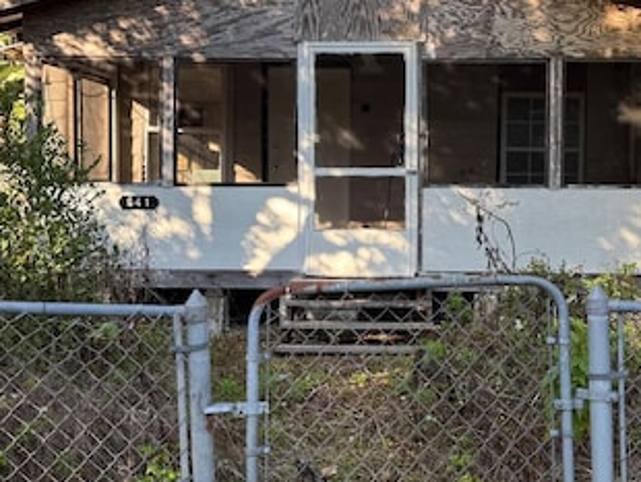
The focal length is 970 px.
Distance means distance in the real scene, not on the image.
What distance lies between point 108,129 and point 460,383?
31.6ft

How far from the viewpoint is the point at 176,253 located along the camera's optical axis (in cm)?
999

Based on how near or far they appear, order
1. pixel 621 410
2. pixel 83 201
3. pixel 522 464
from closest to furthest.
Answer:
pixel 621 410, pixel 522 464, pixel 83 201

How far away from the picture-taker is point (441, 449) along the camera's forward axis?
462 cm

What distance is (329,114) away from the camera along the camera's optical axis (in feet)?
43.0

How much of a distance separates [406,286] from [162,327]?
243 centimetres

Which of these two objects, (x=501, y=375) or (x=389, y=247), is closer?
(x=501, y=375)

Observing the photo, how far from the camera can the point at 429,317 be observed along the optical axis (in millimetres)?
8772

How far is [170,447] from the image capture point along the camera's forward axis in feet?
12.4

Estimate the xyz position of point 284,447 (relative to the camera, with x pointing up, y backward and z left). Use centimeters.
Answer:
(-103, -490, 18)

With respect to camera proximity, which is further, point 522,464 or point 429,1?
point 429,1

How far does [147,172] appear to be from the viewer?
12480 mm

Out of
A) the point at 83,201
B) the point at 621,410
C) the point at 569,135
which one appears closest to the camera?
the point at 621,410

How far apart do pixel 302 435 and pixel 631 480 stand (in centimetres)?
189

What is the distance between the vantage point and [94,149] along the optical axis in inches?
507

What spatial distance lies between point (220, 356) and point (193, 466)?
13.5 ft

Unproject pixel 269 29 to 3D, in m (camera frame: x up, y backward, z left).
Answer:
(2.15, -9.84, 0.51)

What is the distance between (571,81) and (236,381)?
842 centimetres

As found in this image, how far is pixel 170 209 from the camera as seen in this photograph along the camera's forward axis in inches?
394

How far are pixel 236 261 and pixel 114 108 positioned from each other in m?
3.69

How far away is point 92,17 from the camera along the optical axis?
398 inches

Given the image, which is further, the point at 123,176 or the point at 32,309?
the point at 123,176

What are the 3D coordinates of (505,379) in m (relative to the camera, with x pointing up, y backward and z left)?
(-0.61, -4.26, -0.82)
